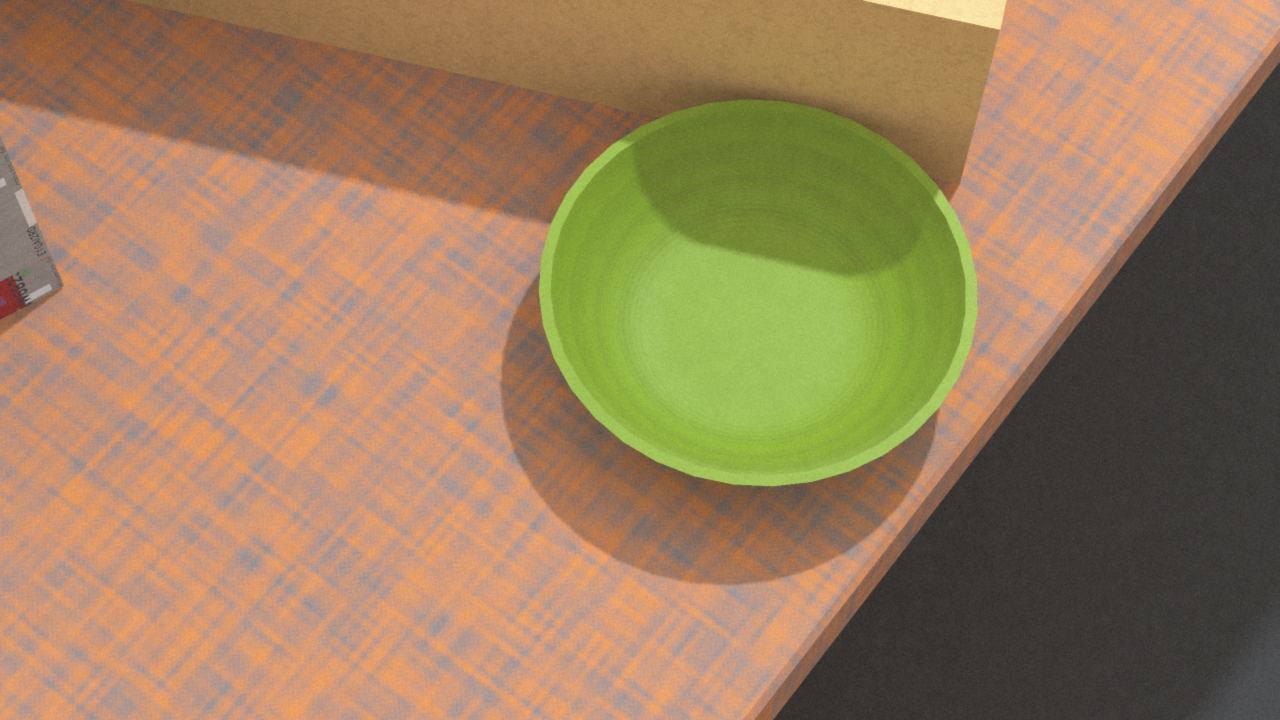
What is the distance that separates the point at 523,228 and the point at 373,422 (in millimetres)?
70

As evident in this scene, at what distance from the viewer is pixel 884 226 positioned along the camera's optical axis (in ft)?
2.104

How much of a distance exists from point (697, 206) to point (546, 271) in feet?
0.178

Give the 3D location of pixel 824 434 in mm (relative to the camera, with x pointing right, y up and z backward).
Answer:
(48, -19, -619)

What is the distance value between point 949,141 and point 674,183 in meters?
0.075

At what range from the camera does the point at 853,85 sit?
63.3cm

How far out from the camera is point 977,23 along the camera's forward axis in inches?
23.47

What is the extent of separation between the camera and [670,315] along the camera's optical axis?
2.094ft

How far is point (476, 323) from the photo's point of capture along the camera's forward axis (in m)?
0.641

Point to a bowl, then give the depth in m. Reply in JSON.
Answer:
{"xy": [758, 292], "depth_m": 0.642}

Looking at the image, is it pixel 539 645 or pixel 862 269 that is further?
pixel 862 269

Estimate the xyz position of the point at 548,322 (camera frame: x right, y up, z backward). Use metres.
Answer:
(-0.023, 0.010, -0.611)

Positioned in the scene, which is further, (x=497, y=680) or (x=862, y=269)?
(x=862, y=269)

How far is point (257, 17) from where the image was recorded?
677 millimetres

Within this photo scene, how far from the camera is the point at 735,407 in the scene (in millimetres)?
626

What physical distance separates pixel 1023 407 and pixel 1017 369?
0.850 meters

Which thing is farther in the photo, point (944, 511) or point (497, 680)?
point (944, 511)

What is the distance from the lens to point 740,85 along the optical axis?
646mm
